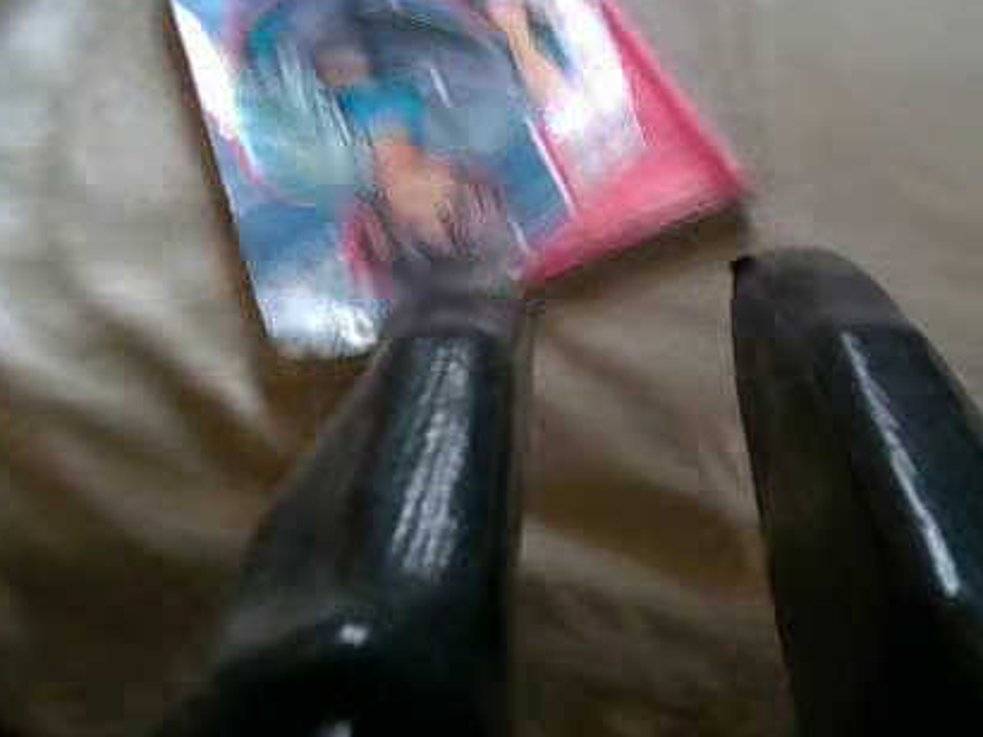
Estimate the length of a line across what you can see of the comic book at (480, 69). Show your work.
Actual span: about 14.6 cm
Endpoints: (211, 148), (629, 26)
Span in the image = sqrt((629 - 211)^2 + (148 - 26)^2) = 435 px
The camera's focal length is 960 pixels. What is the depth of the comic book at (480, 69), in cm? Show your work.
Depth = focal length * actual span / span in the image = 960 * 14.6 / 435 = 32.2 cm
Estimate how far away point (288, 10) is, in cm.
34.5
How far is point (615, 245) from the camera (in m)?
0.286
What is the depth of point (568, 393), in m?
0.271
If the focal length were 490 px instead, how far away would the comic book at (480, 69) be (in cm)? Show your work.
Depth = focal length * actual span / span in the image = 490 * 14.6 / 435 = 16.4 cm
